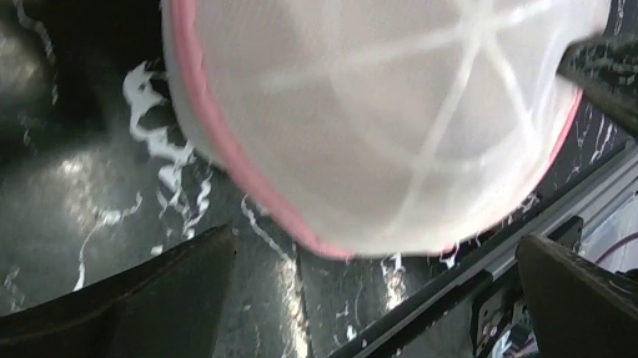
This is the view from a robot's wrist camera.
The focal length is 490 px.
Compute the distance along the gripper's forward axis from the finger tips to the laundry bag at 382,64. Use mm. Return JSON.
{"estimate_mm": 46}
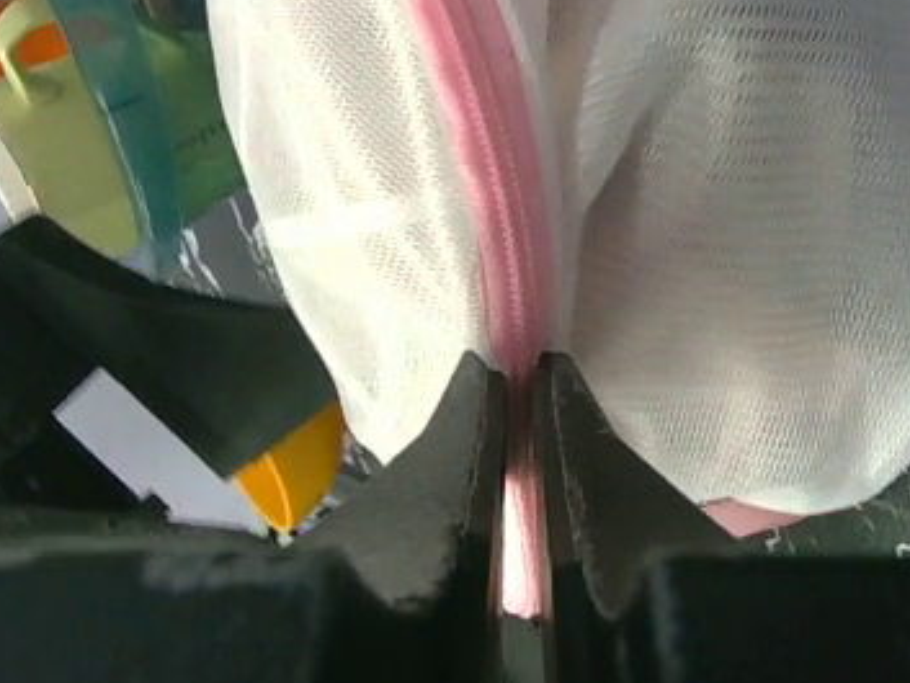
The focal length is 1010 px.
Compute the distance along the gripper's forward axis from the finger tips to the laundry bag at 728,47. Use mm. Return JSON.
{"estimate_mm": 19}
